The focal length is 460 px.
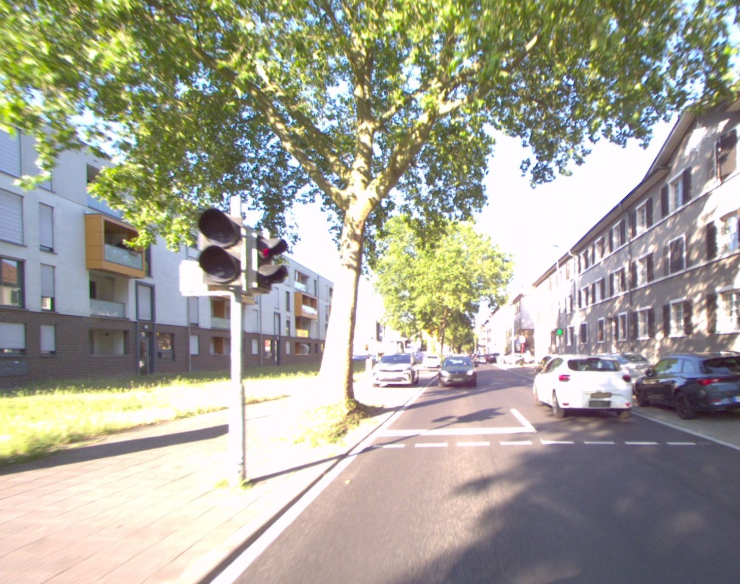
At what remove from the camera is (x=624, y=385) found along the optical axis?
8.43m

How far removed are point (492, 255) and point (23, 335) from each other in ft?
133

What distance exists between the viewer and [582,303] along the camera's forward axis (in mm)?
34413

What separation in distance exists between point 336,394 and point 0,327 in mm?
19689

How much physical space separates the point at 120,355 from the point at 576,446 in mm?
29789

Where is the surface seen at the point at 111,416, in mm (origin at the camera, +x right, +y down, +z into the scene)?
(-5159, 2665, 10547)

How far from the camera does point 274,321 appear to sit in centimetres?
5222

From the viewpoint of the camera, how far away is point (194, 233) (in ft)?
17.2

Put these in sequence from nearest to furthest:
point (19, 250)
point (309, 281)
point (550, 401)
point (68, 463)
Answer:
1. point (68, 463)
2. point (550, 401)
3. point (19, 250)
4. point (309, 281)

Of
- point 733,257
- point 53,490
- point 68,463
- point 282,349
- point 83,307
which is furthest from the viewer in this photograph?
point 282,349

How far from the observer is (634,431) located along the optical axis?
8.53 m

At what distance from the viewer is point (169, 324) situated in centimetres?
3481

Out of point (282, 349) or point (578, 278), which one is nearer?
point (578, 278)

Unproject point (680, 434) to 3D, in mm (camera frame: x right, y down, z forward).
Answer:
(6279, 2802, 7996)

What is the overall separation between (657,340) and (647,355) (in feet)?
4.16

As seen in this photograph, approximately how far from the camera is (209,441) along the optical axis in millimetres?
8561

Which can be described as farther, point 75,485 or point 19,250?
point 19,250

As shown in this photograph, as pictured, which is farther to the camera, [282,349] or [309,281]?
[309,281]

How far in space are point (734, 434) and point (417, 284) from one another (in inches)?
1779

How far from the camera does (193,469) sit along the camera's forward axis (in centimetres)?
671

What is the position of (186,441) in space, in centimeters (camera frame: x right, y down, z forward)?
(-310, 267, 865)

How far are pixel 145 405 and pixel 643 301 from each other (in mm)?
22448

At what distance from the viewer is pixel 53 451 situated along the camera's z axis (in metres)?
7.65
